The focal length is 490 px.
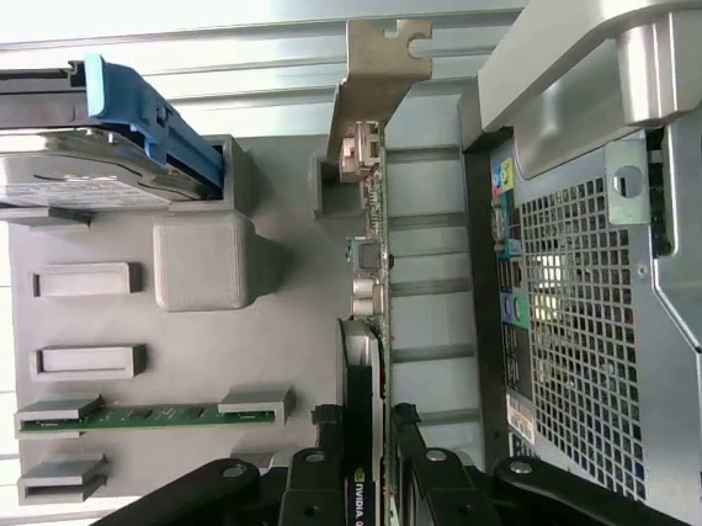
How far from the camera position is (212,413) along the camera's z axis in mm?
267

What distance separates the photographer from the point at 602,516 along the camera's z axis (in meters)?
0.086

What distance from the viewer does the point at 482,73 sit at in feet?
0.764

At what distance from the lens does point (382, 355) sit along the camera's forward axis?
14.4 centimetres

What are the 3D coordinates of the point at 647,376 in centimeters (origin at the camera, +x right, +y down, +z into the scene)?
(9.0, 3.4, 14.5)

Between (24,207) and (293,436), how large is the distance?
0.619 feet

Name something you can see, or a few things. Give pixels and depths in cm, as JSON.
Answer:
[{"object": "holder", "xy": [206, 266], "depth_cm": 14.4}, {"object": "gpu", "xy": [366, 339], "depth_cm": 14.6}]

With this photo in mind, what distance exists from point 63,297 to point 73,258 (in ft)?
0.077

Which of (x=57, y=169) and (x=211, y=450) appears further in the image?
(x=211, y=450)

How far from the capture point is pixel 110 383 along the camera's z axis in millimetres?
280

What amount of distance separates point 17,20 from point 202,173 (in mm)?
185

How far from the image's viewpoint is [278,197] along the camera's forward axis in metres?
0.285

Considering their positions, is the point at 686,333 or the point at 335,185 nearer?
the point at 686,333

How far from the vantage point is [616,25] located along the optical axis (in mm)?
132

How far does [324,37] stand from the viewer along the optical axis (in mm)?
292

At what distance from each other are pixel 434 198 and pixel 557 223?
0.337 feet

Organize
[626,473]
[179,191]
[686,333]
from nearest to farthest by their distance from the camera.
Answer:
[686,333]
[626,473]
[179,191]

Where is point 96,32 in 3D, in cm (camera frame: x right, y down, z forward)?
(-15.3, -13.8, 29.1)
